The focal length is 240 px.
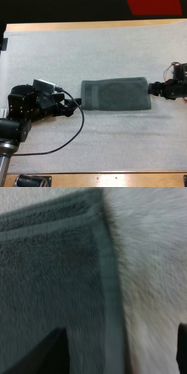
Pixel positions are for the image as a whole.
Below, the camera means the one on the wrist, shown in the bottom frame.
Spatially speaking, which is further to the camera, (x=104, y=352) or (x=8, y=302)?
(x=8, y=302)

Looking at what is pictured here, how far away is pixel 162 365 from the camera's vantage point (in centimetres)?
15.4

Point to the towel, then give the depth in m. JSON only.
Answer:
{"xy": [39, 276], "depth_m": 0.201}

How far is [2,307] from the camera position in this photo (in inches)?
8.97

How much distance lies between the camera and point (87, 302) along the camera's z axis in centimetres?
18.1

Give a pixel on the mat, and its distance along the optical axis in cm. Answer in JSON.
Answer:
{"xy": [51, 280], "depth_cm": 19.6}

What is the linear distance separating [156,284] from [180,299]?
1.8 cm

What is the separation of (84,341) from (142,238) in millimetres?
90

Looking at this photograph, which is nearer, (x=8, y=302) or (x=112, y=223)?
(x=112, y=223)

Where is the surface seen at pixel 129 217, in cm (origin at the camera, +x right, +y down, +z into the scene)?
(2.4, -4.2, 15.8)

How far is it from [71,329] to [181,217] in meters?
0.115

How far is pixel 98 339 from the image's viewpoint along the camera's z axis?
0.179m

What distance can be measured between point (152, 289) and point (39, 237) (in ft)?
0.334

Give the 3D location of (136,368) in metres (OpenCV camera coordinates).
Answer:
(0.030, 0.062, 0.164)

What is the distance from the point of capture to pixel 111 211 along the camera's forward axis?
0.164 metres

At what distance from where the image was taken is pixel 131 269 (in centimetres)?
16.0

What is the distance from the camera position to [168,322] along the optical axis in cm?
15.0

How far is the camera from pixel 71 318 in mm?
190
